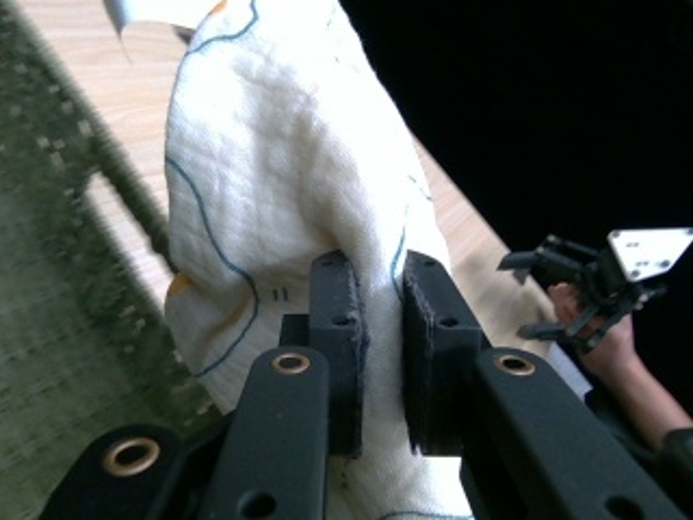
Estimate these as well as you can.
What's the depth of the spot at pixel (208,148) in this frame? -> That's 11.3 centimetres.
Of the two, the spot at pixel (395,495) and the spot at pixel (141,24), which is closest to the camera? -> The closer one is the spot at pixel (395,495).
Estimate how far from the lens the spot at pixel (447,354) is. -> I'd estimate 7.7 centimetres.
Distance of the spot at pixel (492,198) relative to the spot at pixel (332,219)? -> I get 104.8 centimetres.
Camera-wise, the spot at pixel (492,198) or the spot at pixel (397,222), which is closer? -> The nearer one is the spot at pixel (397,222).
Estimate the distance from the camera to the spot at pixel (332,219). -> The depth is 10.3 centimetres.
